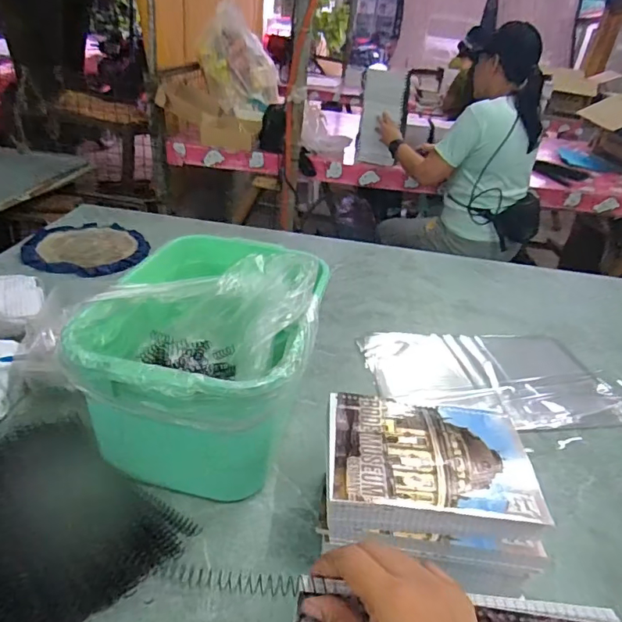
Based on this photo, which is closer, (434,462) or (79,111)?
(434,462)

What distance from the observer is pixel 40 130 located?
2.50 meters

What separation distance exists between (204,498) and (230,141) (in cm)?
210.4

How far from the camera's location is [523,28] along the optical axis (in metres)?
1.81

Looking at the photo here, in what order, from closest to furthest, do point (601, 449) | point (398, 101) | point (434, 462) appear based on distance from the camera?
point (434, 462)
point (601, 449)
point (398, 101)

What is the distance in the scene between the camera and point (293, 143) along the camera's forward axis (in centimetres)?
207.8

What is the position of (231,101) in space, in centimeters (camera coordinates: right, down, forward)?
(-40.3, -106.3, 252.1)

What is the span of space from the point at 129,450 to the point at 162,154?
6.641ft

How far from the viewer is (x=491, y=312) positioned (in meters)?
1.05

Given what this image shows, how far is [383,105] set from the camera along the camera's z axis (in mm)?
2091

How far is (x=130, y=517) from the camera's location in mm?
523

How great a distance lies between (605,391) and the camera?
0.81 metres

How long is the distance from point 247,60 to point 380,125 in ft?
3.20

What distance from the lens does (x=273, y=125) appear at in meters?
2.31

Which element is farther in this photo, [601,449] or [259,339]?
[601,449]

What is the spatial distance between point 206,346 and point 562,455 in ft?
1.71

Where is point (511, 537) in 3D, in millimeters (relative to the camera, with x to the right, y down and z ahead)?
(188, 213, 465)

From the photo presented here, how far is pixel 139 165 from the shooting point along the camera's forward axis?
7.739ft

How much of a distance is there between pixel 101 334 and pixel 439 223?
60.32 inches

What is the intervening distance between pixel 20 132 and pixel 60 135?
0.586 feet

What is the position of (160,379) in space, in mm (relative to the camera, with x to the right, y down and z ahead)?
(-137, 62, 452)

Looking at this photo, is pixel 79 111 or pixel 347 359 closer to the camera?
pixel 347 359

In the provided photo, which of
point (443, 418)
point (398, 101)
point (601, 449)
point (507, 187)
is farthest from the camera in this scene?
point (398, 101)
